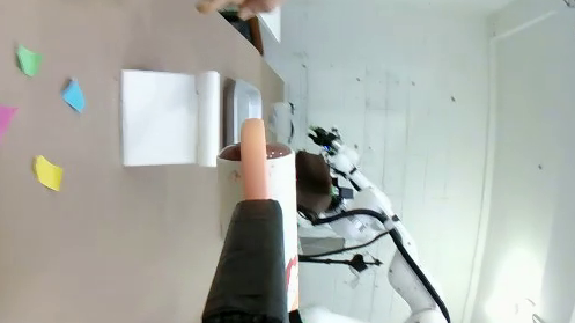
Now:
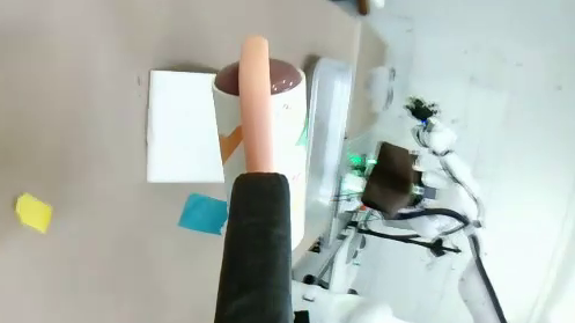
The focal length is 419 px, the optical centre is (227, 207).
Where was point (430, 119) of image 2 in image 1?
[333, 143]
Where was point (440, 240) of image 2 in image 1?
[359, 255]
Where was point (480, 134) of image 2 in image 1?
[383, 154]
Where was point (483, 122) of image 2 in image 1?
[384, 141]
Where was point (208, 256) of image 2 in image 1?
[168, 248]
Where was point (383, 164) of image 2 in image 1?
[301, 170]
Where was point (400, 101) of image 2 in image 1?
[301, 133]
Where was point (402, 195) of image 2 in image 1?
[323, 196]
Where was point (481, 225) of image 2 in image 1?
[399, 220]
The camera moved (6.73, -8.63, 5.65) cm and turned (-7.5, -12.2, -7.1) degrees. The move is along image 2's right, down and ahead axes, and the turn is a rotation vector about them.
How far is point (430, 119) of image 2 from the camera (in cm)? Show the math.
In image 1: (333, 143)
Lens distortion: too large to triangulate
Estimated depth: about 209.0 cm
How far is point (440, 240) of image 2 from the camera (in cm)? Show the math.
In image 1: (359, 255)
Lens distortion: too large to triangulate
Estimated depth: about 250.3 cm
